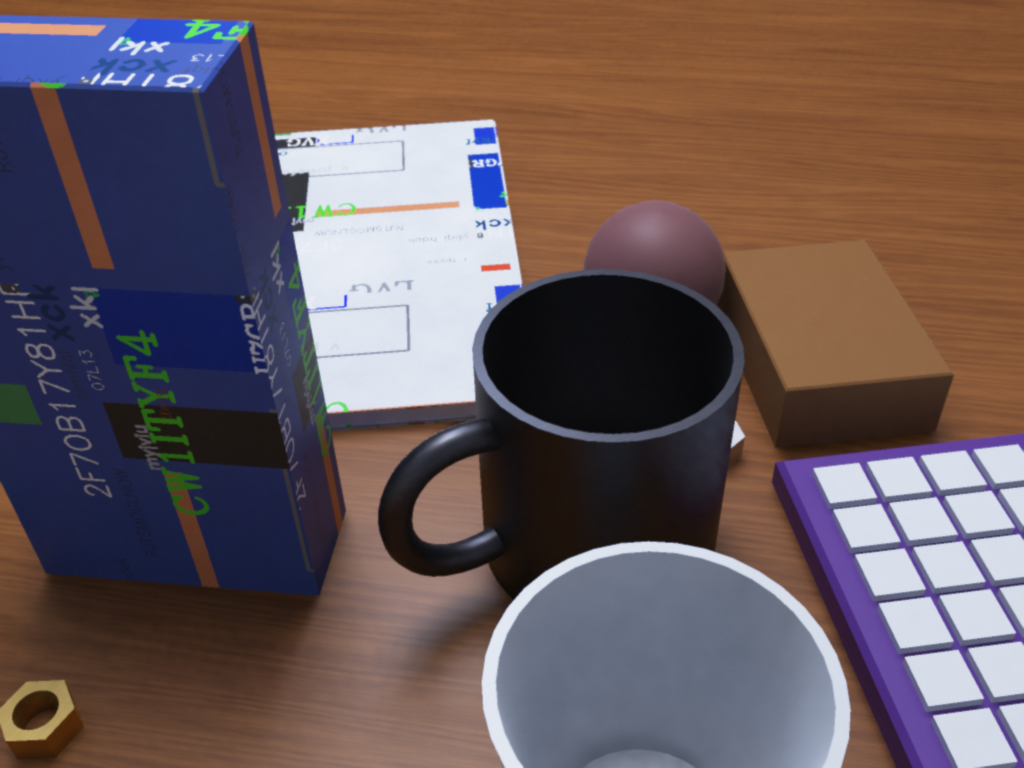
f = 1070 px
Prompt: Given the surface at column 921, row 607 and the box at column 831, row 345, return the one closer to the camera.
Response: the surface at column 921, row 607

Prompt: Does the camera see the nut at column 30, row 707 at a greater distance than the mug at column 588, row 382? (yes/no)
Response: no

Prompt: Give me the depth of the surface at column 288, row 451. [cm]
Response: 30.5 cm

